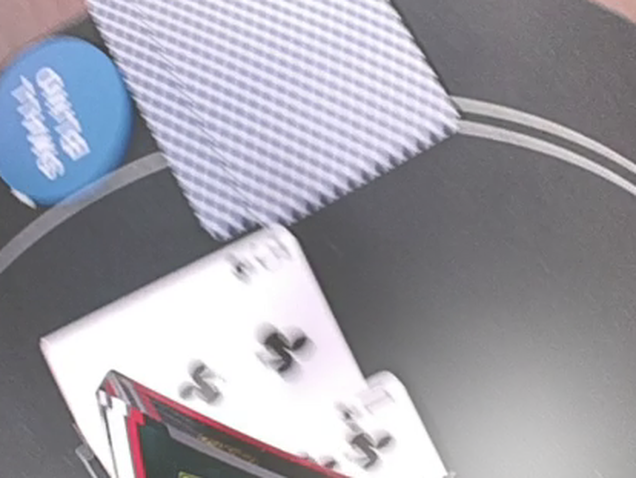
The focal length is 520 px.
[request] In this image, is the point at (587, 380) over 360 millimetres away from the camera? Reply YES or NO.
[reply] NO
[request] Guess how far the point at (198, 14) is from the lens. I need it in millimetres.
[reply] Around 136 millimetres.
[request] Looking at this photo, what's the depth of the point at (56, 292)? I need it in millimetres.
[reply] Close to 142 millimetres.
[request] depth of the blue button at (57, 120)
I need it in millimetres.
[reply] Roughly 136 millimetres from the viewpoint.
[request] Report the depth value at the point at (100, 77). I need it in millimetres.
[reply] Looks like 136 millimetres.
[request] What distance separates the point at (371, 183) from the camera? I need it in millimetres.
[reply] 141 millimetres or so.
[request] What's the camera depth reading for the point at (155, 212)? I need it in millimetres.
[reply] Approximately 141 millimetres.
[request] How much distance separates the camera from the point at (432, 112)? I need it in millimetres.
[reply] Estimated at 139 millimetres.
